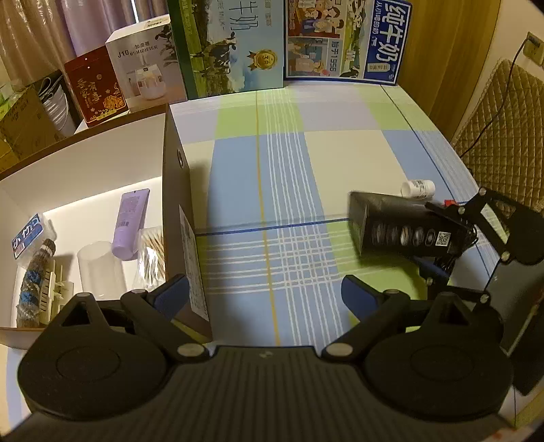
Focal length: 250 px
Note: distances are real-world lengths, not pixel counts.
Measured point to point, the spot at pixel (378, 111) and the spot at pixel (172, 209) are 431 mm apart.
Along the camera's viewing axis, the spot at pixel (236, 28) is 359 mm out.
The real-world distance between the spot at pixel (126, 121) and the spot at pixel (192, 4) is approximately 249 mm.
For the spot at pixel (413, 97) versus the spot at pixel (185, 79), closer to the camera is the spot at pixel (185, 79).
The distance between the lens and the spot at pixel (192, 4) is 302 mm.
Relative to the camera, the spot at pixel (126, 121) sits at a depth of 261 mm.
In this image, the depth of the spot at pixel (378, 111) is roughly 436 mm.
